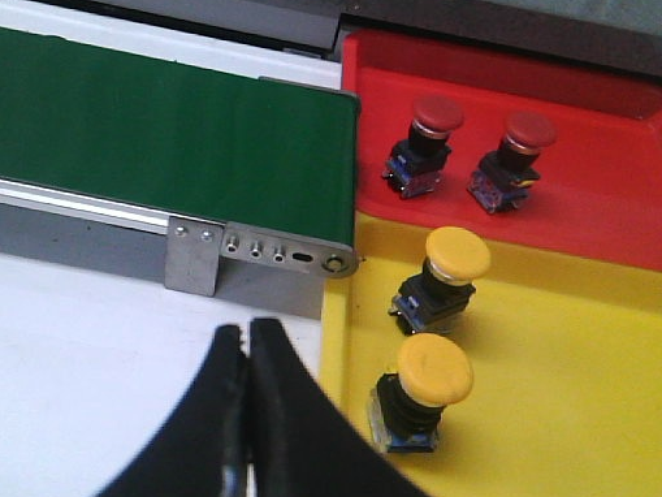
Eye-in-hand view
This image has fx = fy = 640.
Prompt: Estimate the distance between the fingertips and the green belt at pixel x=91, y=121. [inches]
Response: Close to 13.0 in.

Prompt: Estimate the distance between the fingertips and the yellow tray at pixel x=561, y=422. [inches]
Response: Close to 13.5 in.

